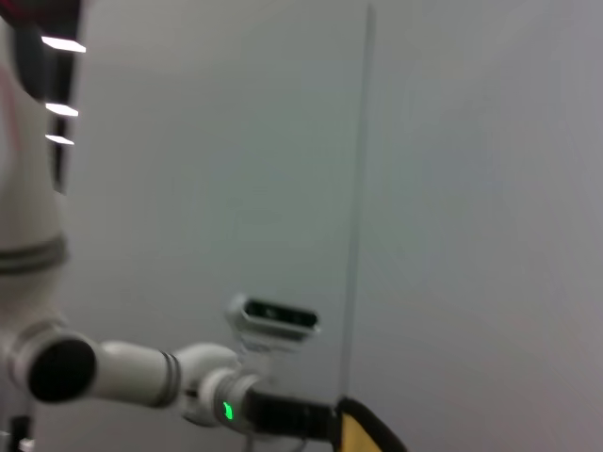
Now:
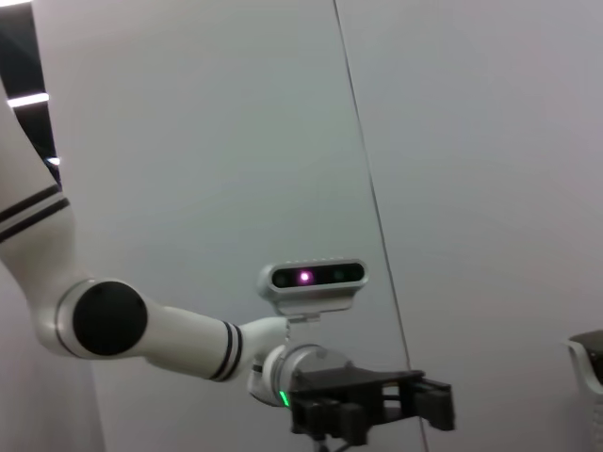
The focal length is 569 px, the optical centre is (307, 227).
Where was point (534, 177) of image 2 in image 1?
[494, 320]
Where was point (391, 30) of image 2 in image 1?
[412, 149]
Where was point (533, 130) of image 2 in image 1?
[506, 278]
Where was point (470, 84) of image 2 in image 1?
[465, 219]
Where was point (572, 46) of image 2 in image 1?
[561, 215]
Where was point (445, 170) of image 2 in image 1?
[419, 288]
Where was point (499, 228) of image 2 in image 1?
[451, 356]
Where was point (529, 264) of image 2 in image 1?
[466, 396]
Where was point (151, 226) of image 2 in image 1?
[136, 255]
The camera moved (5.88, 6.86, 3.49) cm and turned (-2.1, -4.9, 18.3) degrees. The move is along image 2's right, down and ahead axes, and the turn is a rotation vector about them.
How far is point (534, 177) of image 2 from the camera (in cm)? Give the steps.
Match in image 1: (494, 320)
Lens distortion: small
With the camera's turn undone = (494, 320) rotated by (2.1, 4.9, -18.3) degrees = (565, 229)
Disparity in y = 229 - 177 = 52 px
Pixels from centre = 229 - 227 = 2 px
Depth = (focal length × move down - pixels from centre × move ahead) / disparity = (569 × 6.86 - 2 × 3.49) / 52 = (3903.34 - 6.98) / 52 = 3896.36 / 52 = 74.9 cm
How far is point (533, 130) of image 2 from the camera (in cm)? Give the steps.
Match in image 1: (506, 278)
Lens distortion: small
With the camera's turn undone = (506, 278) rotated by (2.1, 4.9, -18.3) degrees = (564, 184)
Disparity in y = 184 - 130 = 54 px
Pixels from centre = 184 - 227 = -43 px
Depth = (focal length × move down - pixels from centre × move ahead) / disparity = (569 × 6.86 - (-43) × 3.49) / 54 = (3903.34 - (-150.07)) / 54 = 4053.41 / 54 = 75.1 cm
